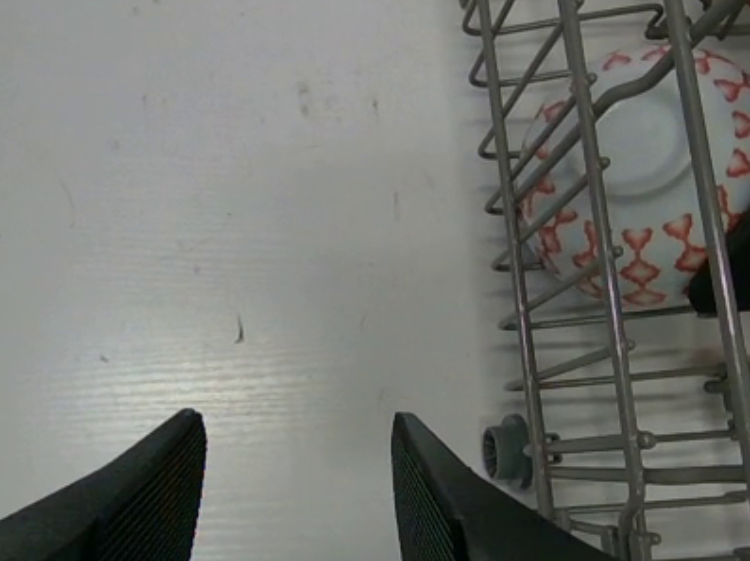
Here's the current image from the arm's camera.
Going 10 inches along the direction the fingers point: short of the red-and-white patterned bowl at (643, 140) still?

No

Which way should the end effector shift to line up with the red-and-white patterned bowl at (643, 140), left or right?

Right

